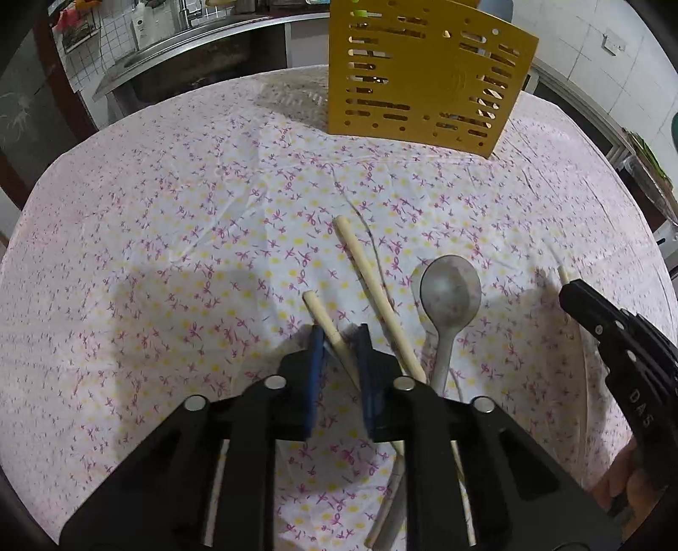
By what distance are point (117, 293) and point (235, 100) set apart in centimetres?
22.2

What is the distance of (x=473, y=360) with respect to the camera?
12.0cm

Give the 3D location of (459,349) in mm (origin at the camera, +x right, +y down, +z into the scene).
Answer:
(64, 42, 123)

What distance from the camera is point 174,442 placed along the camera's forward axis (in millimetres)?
49

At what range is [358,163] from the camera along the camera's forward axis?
0.582ft

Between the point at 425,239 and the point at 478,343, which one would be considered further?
the point at 425,239

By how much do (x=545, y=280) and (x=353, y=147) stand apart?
0.17m

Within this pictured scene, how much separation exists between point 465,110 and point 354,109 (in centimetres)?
9.0

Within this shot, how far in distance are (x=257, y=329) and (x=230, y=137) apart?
16.4 cm

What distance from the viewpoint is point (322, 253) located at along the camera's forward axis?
0.472 feet

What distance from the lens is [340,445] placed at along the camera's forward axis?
101mm

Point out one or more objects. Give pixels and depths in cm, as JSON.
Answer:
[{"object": "metal spoon", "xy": [450, 292], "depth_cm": 13.1}]

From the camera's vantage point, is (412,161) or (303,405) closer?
(303,405)

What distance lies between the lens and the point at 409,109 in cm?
17.0

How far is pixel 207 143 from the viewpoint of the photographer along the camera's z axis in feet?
0.61

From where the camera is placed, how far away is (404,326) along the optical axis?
12.7cm

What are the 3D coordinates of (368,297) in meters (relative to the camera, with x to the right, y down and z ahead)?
(0.015, 0.014, 0.134)

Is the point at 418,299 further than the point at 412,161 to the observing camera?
No
